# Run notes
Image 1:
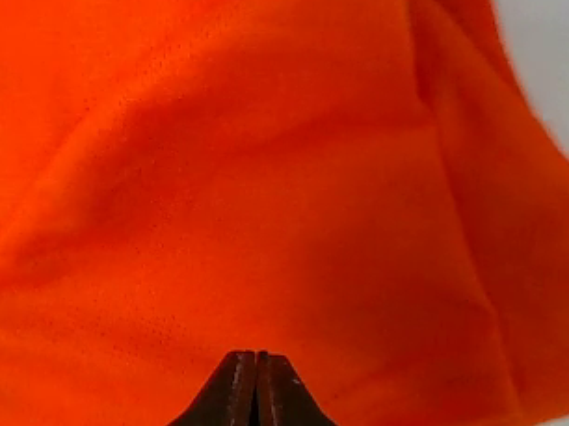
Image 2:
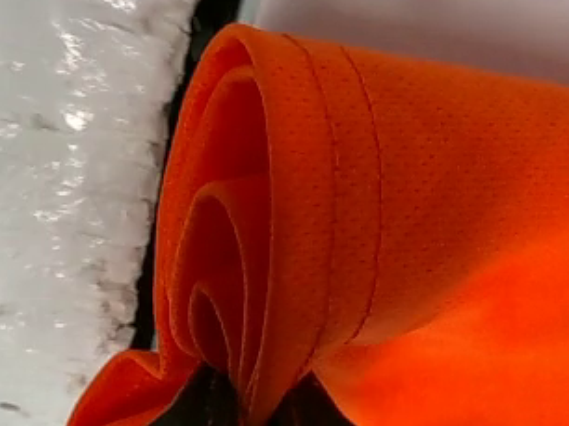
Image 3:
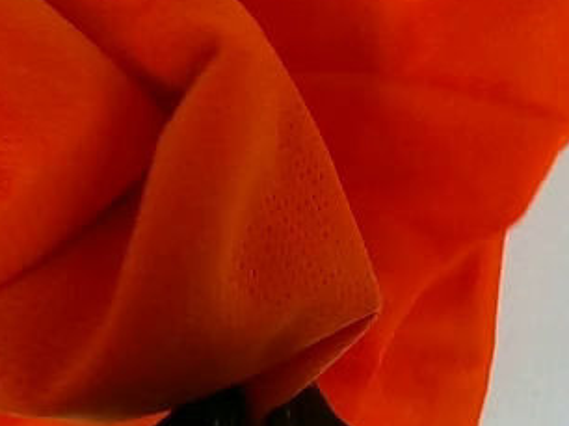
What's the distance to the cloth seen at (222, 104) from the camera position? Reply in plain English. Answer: Relative to the camera, the cloth seen at (222, 104) sits at a depth of 11.3 centimeters.
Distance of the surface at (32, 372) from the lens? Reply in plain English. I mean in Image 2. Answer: The surface at (32, 372) sits 21.0 centimeters from the camera.
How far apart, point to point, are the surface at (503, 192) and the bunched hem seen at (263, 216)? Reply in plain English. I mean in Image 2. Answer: The estimated distance from the bunched hem seen at (263, 216) to the surface at (503, 192) is 3.7 centimeters.
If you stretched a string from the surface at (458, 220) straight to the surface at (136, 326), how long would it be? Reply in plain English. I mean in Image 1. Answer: The Euclidean distance from the surface at (458, 220) to the surface at (136, 326) measures 8.1 centimeters.
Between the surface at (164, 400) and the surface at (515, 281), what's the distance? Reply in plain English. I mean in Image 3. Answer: Taking depth into account, the surface at (164, 400) and the surface at (515, 281) are 14.1 centimeters apart.
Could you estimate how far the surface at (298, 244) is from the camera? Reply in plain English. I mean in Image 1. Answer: The z-distance from the camera to the surface at (298, 244) is 17.3 centimeters.
